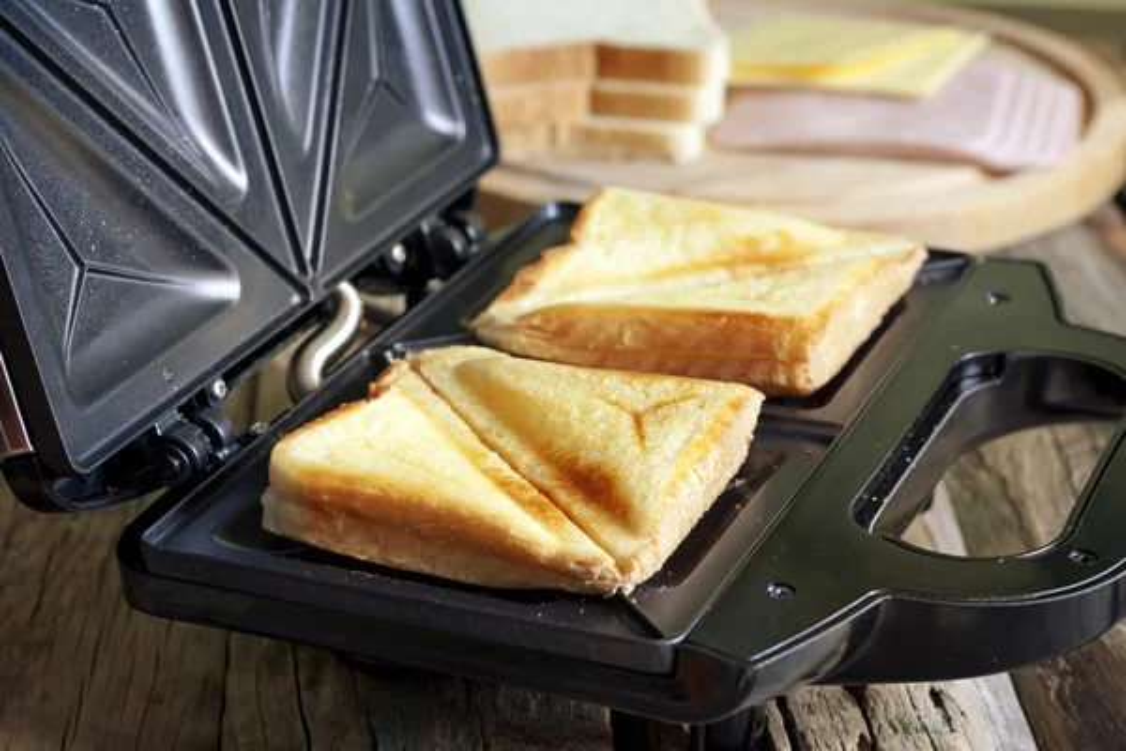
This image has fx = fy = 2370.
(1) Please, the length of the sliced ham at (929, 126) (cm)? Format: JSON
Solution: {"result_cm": 15.4}
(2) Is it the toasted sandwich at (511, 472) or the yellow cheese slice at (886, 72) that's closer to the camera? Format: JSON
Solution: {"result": "toasted sandwich"}
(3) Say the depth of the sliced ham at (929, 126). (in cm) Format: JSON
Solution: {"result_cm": 97.9}
